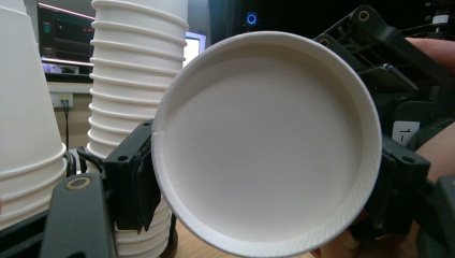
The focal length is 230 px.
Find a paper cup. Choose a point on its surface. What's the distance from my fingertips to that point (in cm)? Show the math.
Where the fingertips would meet: at (247, 144), depth: about 11.4 cm
Paper cup: at (266, 138), depth: about 8.6 cm
Ahead = object depth - fingertip depth = 8.6 - 11.4 = -2.8 cm
Right of the fingertips: about 0.5 cm
Down from the fingertips: about -0.4 cm
Distance = sqrt(ahead^2 + right^2 + down^2) = sqrt((-2.8)^2 + 0.5^2 + (-0.4)^2) = 2.9 cm
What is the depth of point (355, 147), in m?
0.08
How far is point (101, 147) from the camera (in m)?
0.21
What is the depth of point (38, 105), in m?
0.16
